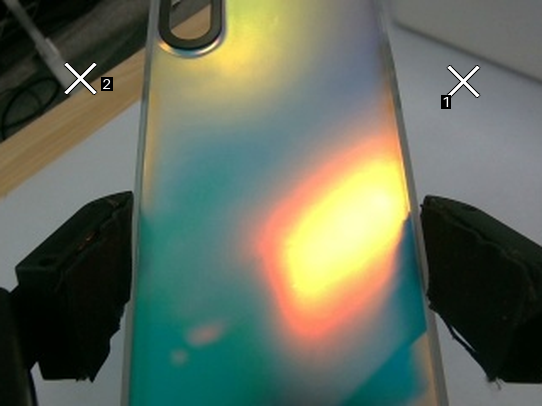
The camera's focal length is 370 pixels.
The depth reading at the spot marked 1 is 0.304 m.
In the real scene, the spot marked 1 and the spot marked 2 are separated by 1.470 m, point to point.
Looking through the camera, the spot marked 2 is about 1.393 m away.
